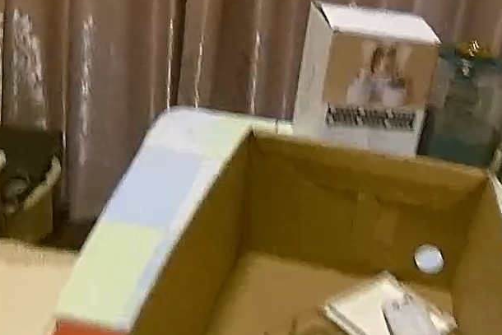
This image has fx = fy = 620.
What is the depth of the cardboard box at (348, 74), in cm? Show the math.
Physical size ≈ 15.9 cm
Edges: (301, 66), (431, 89)
Size in pixels = √((431 − 301)² + (89 − 66)²) = 132 px
Distance from the camera = focal length × physical size / size in pixels = 620 × 15.9 / 132 = 74.7 cm
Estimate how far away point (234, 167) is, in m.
0.481
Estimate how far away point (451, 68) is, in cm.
71.9
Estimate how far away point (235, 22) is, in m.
1.549
